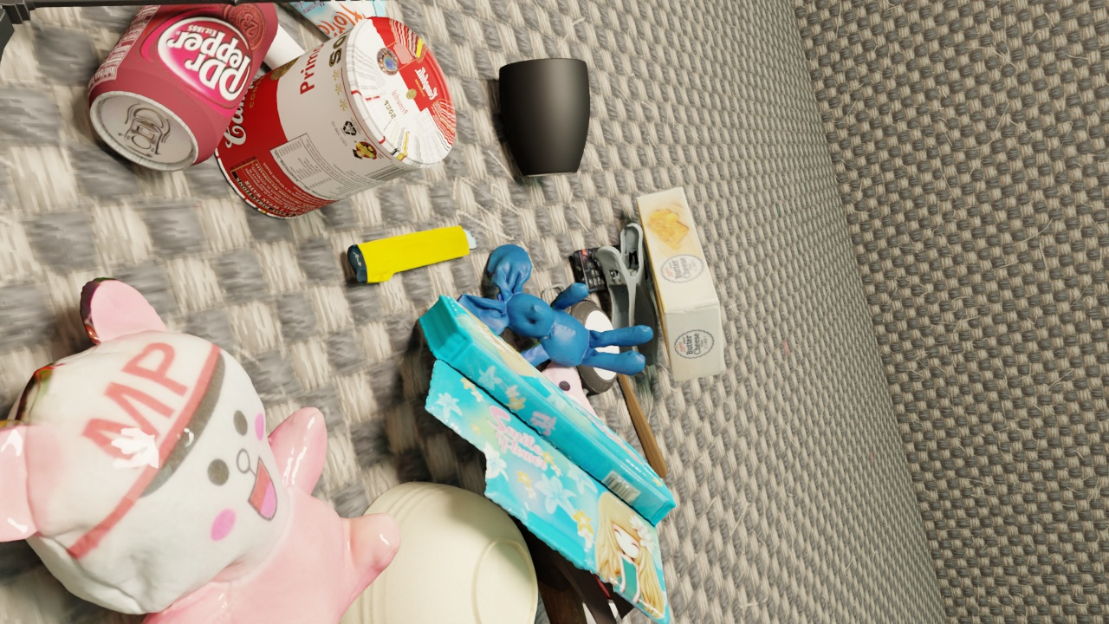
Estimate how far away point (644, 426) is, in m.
0.853
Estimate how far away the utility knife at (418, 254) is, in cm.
60.0
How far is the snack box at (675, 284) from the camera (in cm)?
88.1
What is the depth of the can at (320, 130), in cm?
47.4
